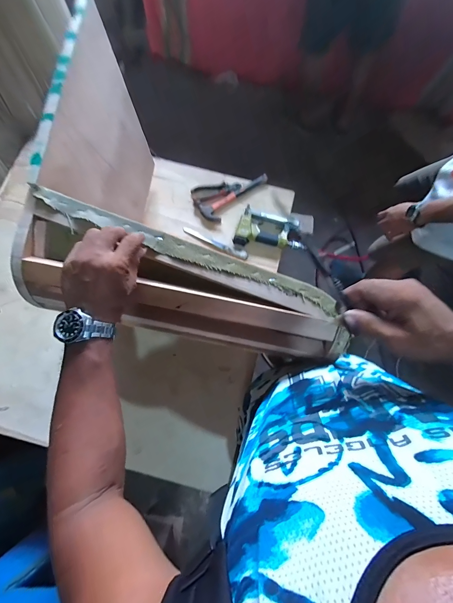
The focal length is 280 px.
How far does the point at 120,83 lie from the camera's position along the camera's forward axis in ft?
2.067

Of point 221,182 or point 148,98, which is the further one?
point 148,98

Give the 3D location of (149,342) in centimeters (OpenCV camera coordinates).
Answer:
(-23.7, 12.7, 86.2)

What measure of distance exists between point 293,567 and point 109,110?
778 mm

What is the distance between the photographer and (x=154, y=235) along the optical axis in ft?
1.430

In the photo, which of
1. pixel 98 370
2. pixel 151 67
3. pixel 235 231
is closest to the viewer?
pixel 98 370

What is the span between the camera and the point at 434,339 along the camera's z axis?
28.0 cm

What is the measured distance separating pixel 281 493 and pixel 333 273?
135.8 centimetres

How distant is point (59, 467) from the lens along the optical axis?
0.301 meters

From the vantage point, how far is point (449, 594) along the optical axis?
14.1 cm

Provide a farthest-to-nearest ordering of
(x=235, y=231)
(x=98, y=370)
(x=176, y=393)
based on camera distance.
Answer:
(x=235, y=231)
(x=176, y=393)
(x=98, y=370)

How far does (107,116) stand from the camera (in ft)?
1.975

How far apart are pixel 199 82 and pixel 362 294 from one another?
198.9 cm

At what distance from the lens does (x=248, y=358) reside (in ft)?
2.799

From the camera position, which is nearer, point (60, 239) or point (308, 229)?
point (60, 239)

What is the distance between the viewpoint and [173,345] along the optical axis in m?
0.871

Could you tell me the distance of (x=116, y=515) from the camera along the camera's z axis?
0.277 m

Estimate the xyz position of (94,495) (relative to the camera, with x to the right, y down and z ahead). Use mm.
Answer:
(-139, 205, 297)

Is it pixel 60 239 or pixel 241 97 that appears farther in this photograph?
pixel 241 97

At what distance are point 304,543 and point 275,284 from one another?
314 mm

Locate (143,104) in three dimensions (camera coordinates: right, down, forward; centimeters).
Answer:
(-56.3, -133.1, 190.7)

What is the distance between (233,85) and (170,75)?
0.394 m

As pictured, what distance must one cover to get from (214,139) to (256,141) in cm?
29.4
